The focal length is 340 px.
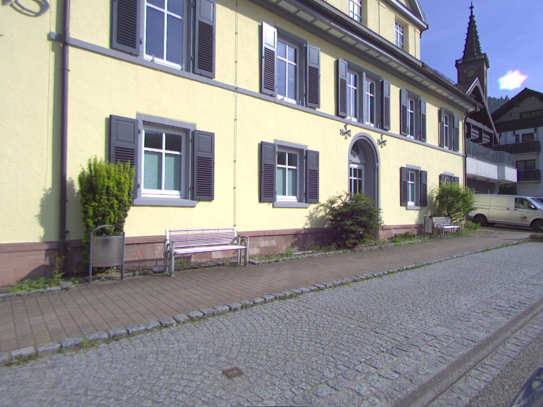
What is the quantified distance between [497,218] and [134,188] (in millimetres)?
20812

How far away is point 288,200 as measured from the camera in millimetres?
10377

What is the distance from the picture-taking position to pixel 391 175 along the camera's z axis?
13.3 meters

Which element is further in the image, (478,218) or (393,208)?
(478,218)

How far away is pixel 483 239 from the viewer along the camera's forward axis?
1250 cm

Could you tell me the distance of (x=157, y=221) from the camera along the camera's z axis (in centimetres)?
724

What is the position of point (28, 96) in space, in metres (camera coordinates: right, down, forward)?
(-4.15, -1.76, 5.86)

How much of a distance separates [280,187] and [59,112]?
5.59m

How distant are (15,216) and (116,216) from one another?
1.55 metres

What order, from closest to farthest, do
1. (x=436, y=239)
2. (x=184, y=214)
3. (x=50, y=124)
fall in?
(x=50, y=124) < (x=184, y=214) < (x=436, y=239)

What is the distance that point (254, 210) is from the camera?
8.88m

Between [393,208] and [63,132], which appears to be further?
[393,208]

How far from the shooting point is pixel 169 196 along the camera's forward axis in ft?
24.9

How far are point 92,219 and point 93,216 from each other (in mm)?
63

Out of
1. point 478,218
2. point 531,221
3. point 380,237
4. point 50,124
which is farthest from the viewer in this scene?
point 478,218

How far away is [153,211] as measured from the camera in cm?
717

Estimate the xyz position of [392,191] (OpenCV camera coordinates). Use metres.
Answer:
(4.78, -0.48, 13.22)

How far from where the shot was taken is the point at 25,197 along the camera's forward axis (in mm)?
5800

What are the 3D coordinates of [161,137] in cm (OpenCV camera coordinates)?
(-280, -160, 860)

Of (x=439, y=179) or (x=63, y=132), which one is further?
(x=439, y=179)

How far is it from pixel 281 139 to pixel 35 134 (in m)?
5.70

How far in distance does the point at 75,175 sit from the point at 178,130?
234 centimetres

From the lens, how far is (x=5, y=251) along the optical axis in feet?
18.2
